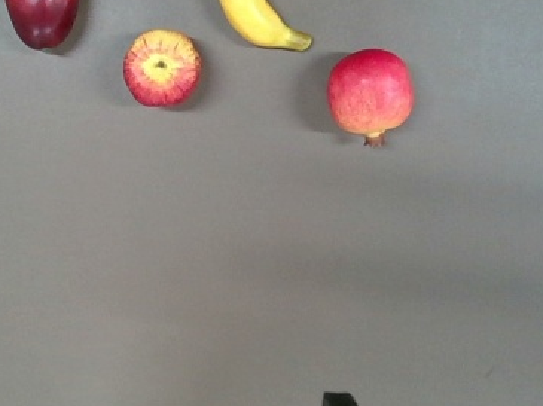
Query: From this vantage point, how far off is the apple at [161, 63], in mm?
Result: In this image, the depth of the apple at [161, 63] is roughly 508 millimetres.
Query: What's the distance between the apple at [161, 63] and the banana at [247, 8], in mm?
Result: From the apple at [161, 63] to the banana at [247, 8] it is 94 millimetres.
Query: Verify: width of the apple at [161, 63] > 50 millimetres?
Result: Yes.
